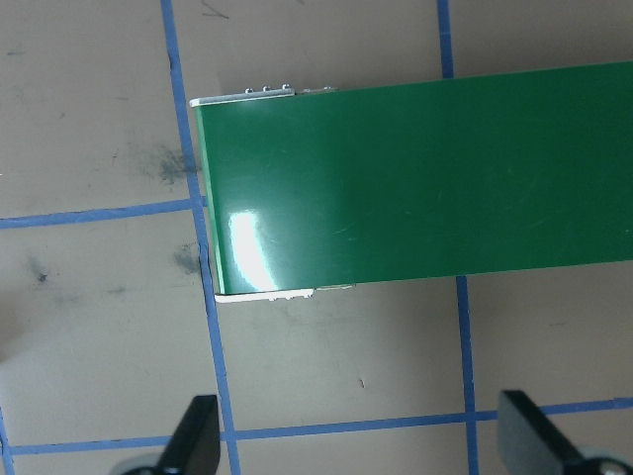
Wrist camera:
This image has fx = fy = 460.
Query: From where this photo was taken, how far away is the spot at (36, 112)?
Result: Close to 426mm.
Query: For this image, determine the depth of the spot at (93, 239).
Result: Maybe 440mm.
Query: Tell me if the spot at (310, 426) is nearer to the camera than 200mm.
Result: No
Query: Tell me the distance from the viewpoint to the spot at (370, 329).
Result: It's about 441mm away.
Query: How much distance separates the camera from the spot at (370, 449)?
Result: Looks like 459mm.
Query: distance the spot at (310, 426) and the spot at (370, 449)
Result: Just about 65mm.
Query: Depth to the spot at (381, 396), please.
Result: 450mm or so.
Query: 700mm — is the spot at (198, 82) closer than that to the camera?
Result: Yes
